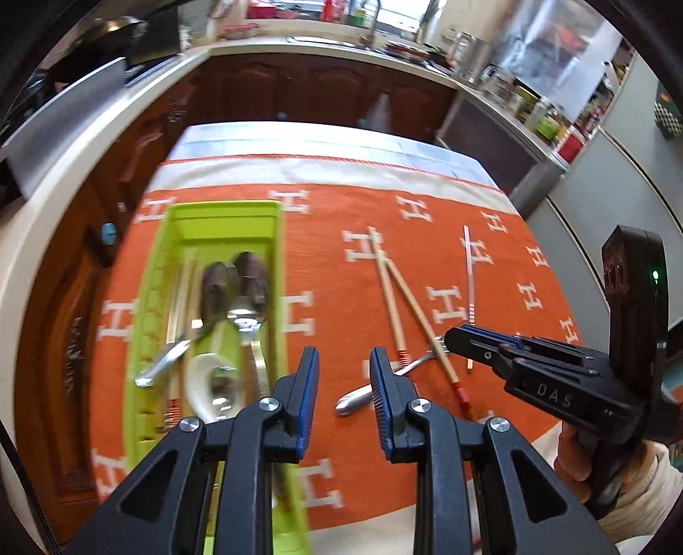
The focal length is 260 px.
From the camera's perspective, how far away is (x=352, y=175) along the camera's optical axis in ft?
1.183

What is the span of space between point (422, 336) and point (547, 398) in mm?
163

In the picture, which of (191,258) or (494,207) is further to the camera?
(494,207)

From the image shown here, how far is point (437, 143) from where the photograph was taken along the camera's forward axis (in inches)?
42.92

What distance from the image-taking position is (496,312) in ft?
0.948

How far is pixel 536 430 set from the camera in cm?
21.3

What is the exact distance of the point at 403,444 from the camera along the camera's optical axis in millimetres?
65

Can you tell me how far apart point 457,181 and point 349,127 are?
2.682ft

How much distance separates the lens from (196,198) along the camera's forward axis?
0.280 m

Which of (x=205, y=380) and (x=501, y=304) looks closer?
(x=205, y=380)

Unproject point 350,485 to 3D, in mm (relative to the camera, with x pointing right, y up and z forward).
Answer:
(8, -155, 166)

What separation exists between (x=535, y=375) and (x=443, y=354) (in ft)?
0.470

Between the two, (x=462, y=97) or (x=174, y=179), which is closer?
(x=174, y=179)

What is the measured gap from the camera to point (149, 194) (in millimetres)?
268

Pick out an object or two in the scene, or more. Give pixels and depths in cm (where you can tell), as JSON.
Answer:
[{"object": "green tray", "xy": [147, 325], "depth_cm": 16.5}, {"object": "white ceramic spoon", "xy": [201, 384], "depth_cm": 16.4}, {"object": "kitchen counter", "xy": [51, 222]}, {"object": "orange cloth", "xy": [342, 427], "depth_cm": 19.1}]

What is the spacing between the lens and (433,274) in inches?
11.58

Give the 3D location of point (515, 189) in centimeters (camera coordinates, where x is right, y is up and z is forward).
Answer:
(61.0, 35.0, 71.9)

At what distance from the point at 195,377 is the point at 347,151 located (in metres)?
0.401
